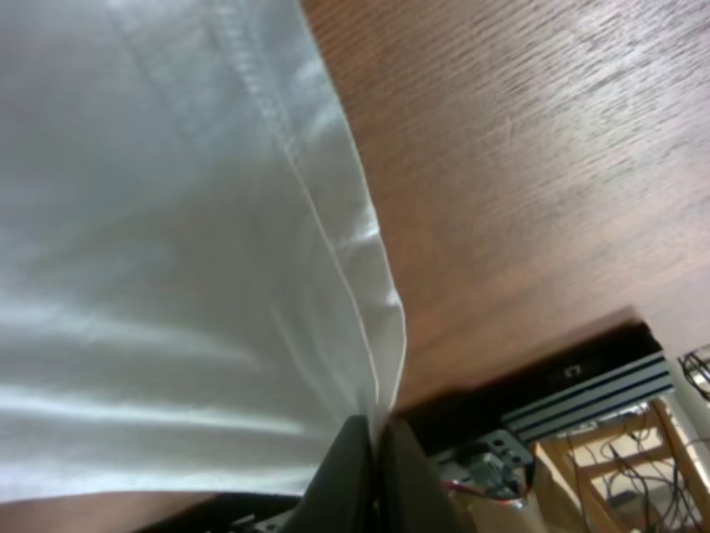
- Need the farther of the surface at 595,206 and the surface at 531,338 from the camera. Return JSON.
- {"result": "surface at 531,338"}
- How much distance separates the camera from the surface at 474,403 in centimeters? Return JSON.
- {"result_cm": 31.7}
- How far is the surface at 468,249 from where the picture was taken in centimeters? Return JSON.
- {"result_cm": 22.0}
